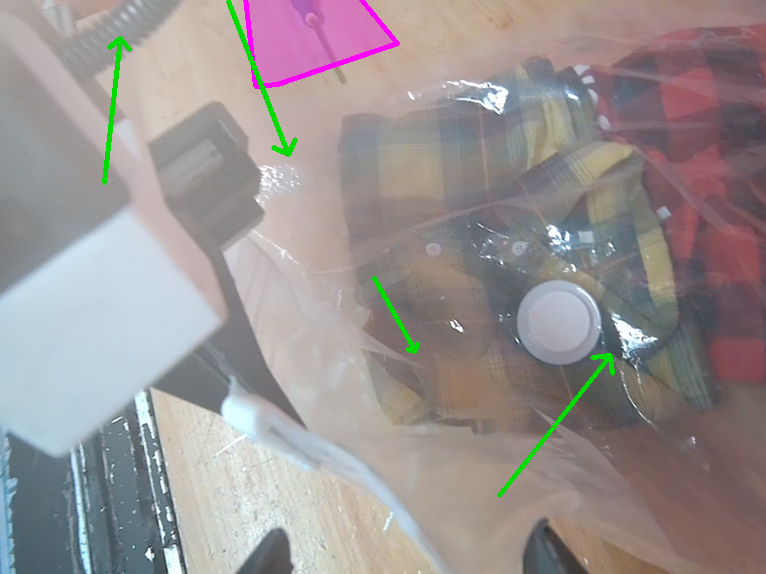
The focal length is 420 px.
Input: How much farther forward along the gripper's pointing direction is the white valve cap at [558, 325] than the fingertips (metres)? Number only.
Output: 0.220
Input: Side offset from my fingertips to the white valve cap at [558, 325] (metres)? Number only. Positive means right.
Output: +0.112
